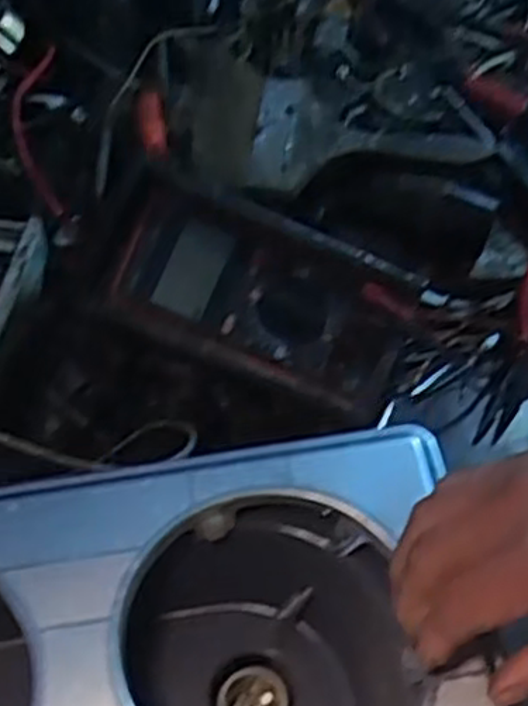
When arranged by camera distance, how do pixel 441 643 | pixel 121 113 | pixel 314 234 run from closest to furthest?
pixel 441 643 → pixel 314 234 → pixel 121 113

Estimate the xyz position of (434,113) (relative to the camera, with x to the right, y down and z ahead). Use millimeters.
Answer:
(135, -189, 762)

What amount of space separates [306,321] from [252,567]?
0.178 meters

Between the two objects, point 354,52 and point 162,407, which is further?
point 354,52

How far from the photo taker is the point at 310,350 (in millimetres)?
601

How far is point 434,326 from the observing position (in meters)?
0.674

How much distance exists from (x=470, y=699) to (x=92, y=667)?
0.160 metres

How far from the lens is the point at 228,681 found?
49.2 cm

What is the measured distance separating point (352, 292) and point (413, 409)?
106 mm

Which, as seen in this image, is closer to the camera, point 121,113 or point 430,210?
point 430,210

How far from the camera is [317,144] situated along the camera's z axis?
654mm

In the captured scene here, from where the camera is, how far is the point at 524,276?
677 millimetres

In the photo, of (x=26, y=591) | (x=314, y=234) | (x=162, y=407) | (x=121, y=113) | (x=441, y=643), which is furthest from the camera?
(x=121, y=113)

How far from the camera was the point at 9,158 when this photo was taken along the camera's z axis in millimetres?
712

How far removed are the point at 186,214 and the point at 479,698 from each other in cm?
34.4

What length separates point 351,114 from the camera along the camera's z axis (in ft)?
2.521

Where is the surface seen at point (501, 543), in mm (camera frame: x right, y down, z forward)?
(89, 71, 353)

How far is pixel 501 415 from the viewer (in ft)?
2.098

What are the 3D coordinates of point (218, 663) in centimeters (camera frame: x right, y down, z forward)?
(-2.3, 15.9, 47.9)

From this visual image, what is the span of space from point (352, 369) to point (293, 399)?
0.139 feet

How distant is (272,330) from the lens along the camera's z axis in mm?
600

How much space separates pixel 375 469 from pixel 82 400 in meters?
0.283

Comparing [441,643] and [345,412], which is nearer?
[441,643]
